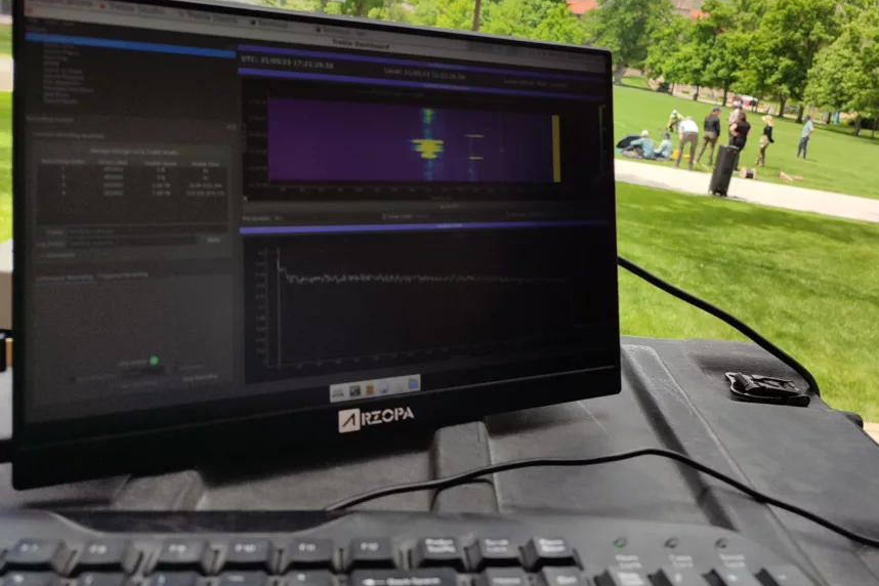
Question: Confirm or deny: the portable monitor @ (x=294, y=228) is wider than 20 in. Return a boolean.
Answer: False

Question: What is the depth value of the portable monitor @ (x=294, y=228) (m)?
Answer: 0.524 m

